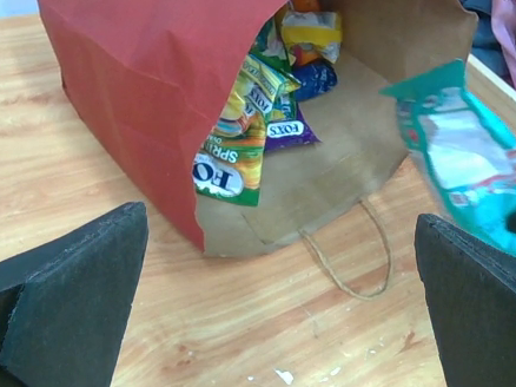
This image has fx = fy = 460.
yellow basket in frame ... NO
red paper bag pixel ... <157, 28>
